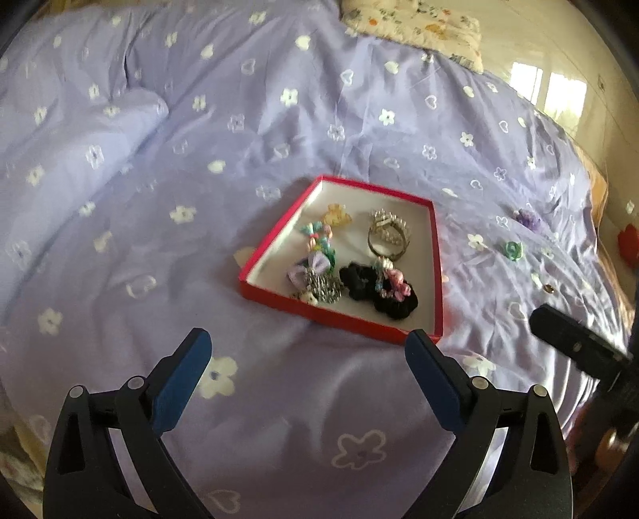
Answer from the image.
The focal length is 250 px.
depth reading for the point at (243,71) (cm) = 44.4
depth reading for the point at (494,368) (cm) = 16.9
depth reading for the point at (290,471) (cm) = 12.9
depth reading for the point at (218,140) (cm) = 48.7
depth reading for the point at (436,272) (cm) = 27.6
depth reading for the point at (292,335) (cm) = 23.0
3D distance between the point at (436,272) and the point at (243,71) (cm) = 58.7
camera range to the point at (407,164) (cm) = 49.7
